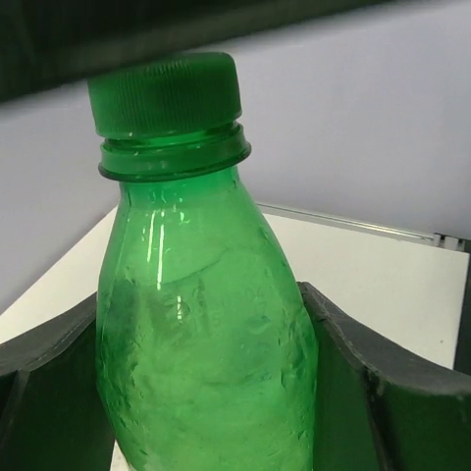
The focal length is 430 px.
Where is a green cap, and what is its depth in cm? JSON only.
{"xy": [167, 98], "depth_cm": 7.2}
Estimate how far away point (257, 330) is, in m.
0.087
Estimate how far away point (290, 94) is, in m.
0.763
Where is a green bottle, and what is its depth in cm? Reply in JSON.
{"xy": [207, 340], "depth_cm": 8.5}
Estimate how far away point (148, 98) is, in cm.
7.2
